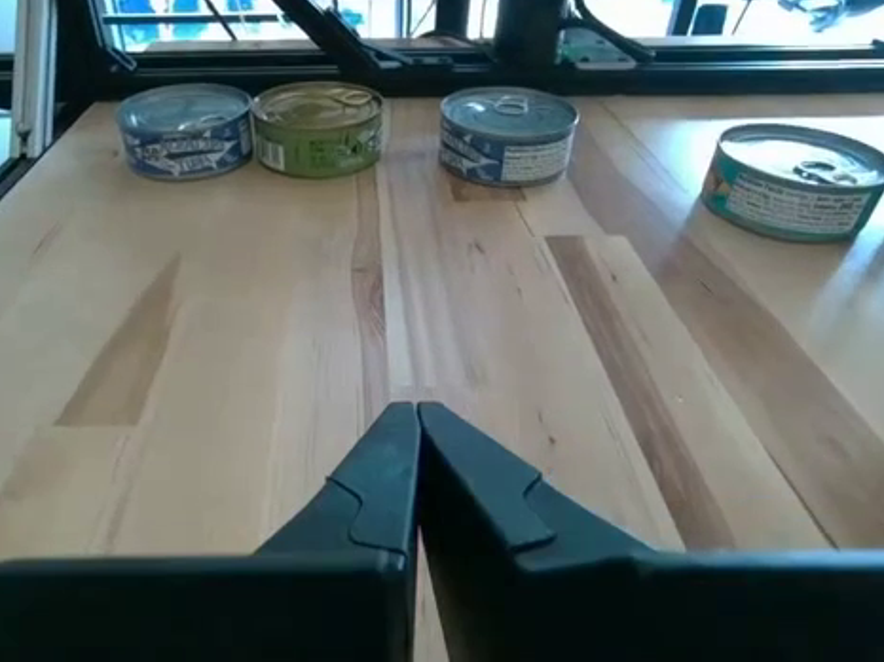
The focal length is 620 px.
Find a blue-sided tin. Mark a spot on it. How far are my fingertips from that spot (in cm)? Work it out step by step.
Where the fingertips would meet: pixel (426, 427), depth ≈ 10.9 cm
Blue-sided tin: pixel (186, 122), depth ≈ 37.9 cm
Ahead = object depth - fingertip depth = 37.9 - 10.9 = 27.0 cm
Right of the fingertips ≈ -12.1 cm
Down from the fingertips ≈ -14.1 cm
Distance = √(ahead² + right² + down²) = √(27.0² + (-12.1)² + (-14.1)²) = 32.8 cm
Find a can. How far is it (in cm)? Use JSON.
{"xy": [797, 181], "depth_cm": 31.2}
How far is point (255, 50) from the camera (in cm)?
54.4
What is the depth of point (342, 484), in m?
0.07
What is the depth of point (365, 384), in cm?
24.4
